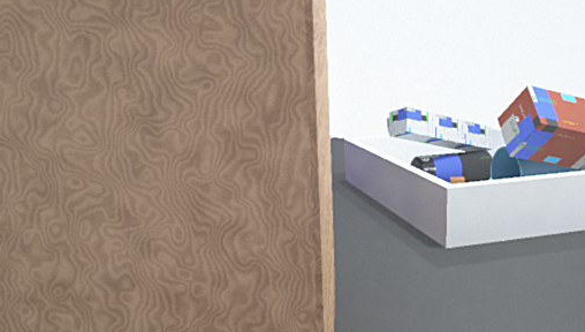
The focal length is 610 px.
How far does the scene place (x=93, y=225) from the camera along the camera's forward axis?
30.4 centimetres

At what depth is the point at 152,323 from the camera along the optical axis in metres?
0.312

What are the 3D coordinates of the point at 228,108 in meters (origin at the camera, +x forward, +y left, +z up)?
(0.287, 0.029, 0.026)

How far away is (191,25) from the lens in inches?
11.05

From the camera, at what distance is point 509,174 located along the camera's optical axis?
3.061 ft

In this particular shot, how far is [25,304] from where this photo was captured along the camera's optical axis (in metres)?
0.315

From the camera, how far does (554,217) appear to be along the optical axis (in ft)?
2.480

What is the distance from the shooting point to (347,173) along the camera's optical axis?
1098 mm

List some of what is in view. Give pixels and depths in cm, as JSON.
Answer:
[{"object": "can", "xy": [456, 165], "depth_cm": 99.8}, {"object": "box", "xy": [439, 129], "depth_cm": 96.6}]

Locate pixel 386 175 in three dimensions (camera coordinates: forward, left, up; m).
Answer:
(0.907, -0.140, -0.015)

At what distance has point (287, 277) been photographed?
0.990ft
